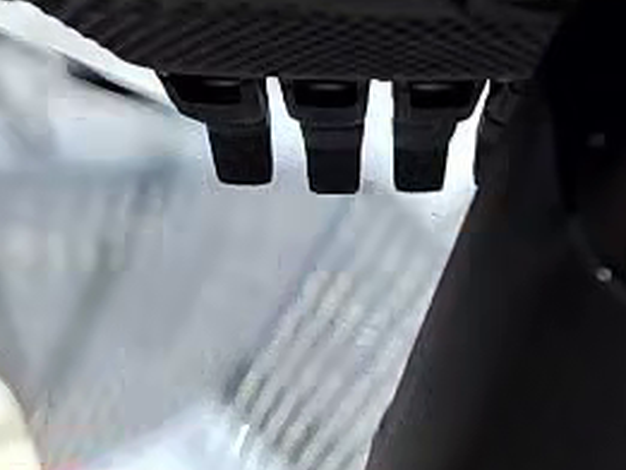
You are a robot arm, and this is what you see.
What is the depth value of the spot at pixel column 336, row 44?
~0.076 meters
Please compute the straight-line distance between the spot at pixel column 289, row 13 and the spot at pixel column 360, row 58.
~0.012 meters
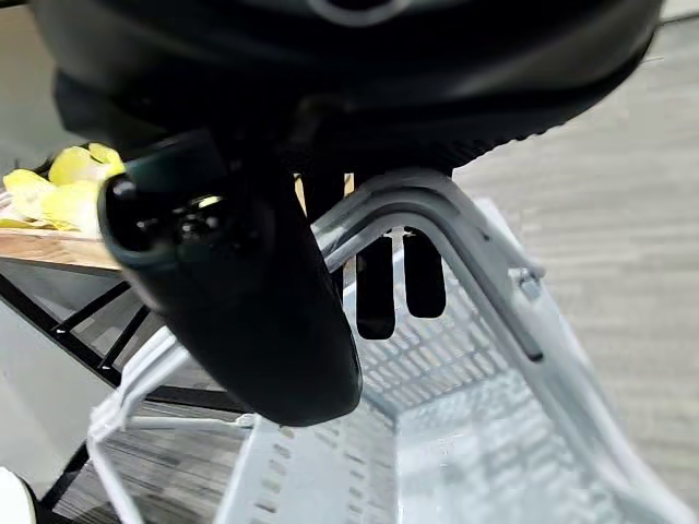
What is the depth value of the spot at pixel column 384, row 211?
~0.083 meters
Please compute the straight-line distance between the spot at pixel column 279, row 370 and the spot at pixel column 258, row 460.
~0.262 meters
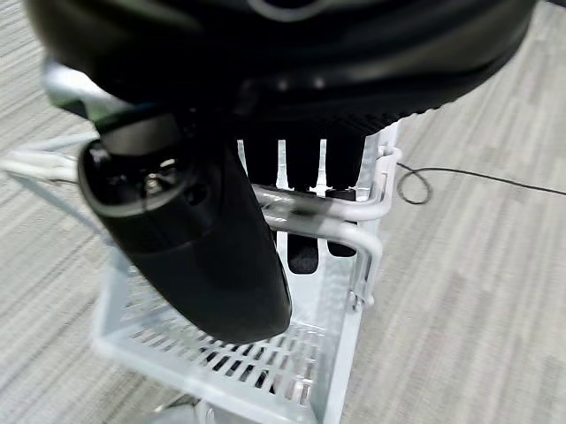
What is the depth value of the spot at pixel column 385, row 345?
~0.627 meters
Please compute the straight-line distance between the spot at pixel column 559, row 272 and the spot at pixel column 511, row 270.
~0.141 meters
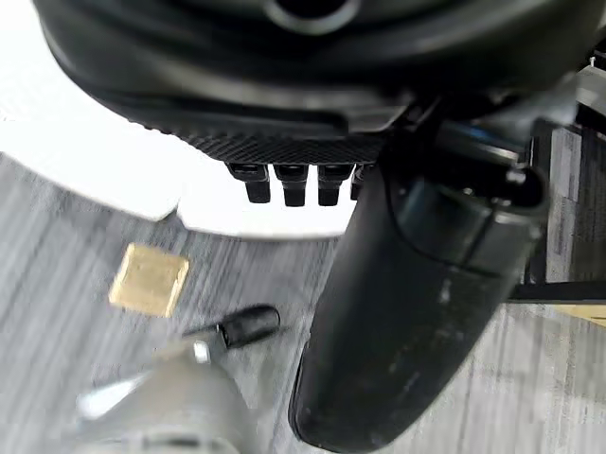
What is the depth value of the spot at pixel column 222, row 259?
~0.624 meters
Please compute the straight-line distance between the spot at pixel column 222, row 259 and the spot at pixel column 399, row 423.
~0.598 meters
